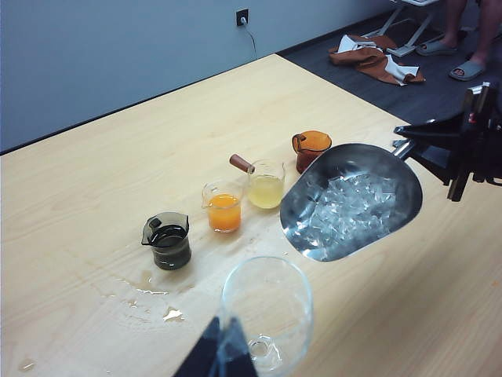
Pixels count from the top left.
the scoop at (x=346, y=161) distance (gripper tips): 35 cm
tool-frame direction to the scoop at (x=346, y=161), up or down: down
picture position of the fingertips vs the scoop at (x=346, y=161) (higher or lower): lower
